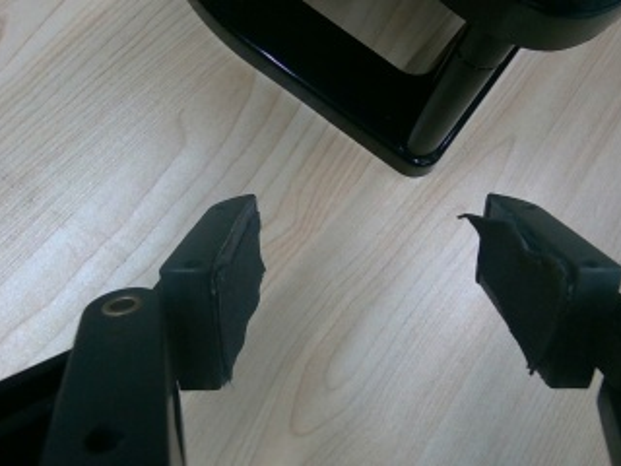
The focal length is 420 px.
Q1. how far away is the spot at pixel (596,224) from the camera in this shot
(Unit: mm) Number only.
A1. 199

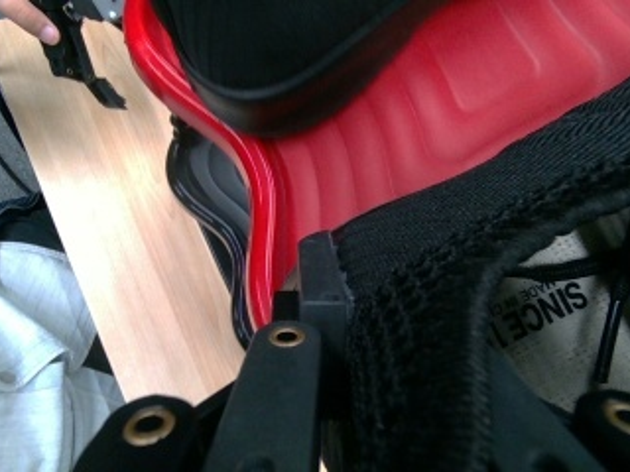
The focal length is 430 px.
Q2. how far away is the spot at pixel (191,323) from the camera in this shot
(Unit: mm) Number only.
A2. 492

